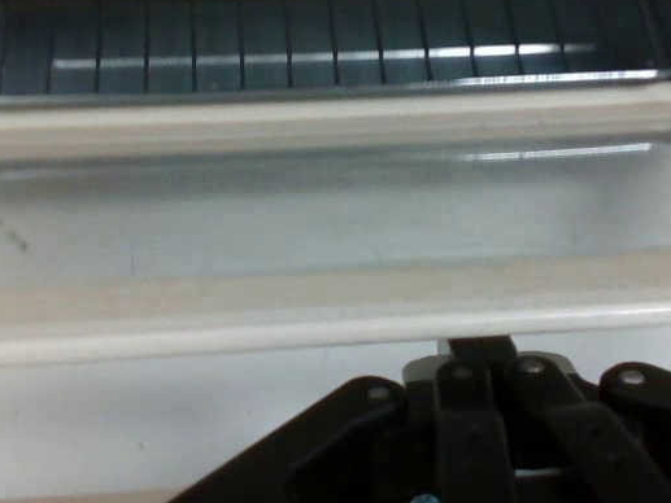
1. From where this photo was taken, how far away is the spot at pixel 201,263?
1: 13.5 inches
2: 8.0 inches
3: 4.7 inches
1
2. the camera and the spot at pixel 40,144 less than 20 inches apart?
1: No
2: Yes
2
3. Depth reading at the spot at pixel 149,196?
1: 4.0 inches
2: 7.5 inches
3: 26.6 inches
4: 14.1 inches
4
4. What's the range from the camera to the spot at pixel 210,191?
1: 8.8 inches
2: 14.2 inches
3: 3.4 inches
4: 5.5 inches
2
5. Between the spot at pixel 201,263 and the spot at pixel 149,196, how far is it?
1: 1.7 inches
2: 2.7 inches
1
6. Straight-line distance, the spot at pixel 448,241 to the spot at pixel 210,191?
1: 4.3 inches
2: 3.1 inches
1
